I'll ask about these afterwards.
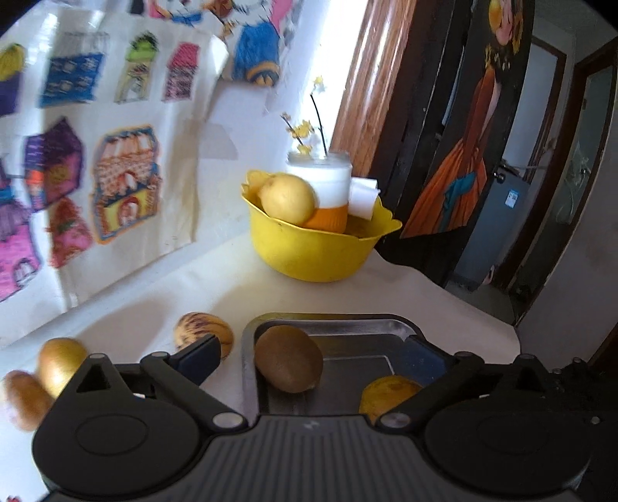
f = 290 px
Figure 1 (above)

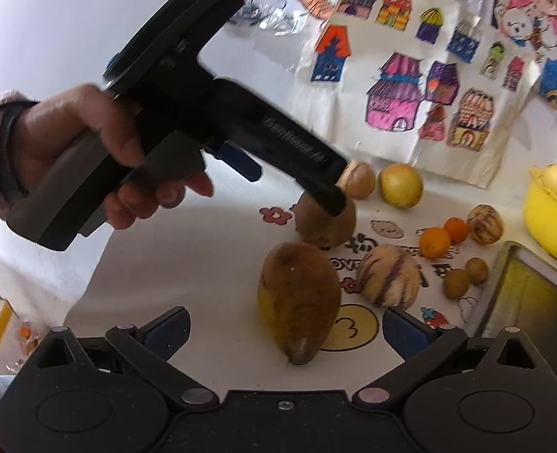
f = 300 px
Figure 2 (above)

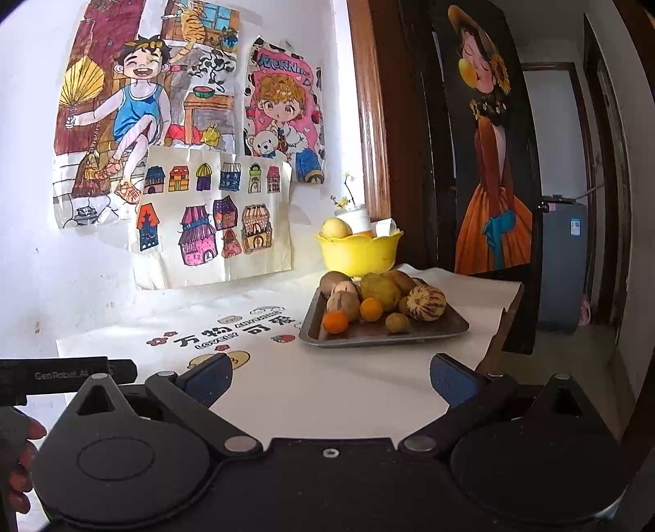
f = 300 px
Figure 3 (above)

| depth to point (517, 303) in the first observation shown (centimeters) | 176 |
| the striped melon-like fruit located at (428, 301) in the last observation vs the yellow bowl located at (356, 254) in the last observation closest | striped melon-like fruit |
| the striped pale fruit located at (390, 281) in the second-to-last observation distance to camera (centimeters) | 20 |
